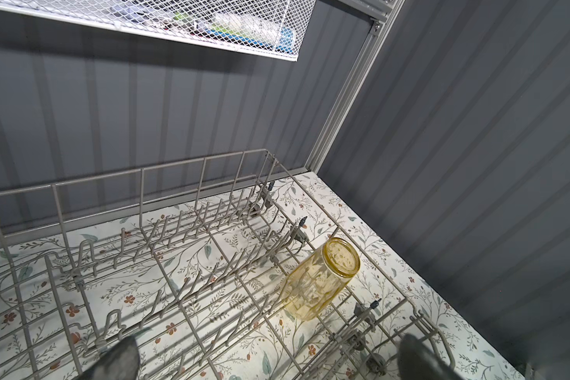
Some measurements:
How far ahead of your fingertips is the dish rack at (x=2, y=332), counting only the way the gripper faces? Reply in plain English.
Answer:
Close to 16.6 centimeters.
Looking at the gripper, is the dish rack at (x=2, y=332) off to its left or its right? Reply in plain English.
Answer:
Easy: left.
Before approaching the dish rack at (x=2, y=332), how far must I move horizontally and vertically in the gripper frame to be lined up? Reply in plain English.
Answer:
It's 34.3 centimeters left and 20.6 centimeters down.
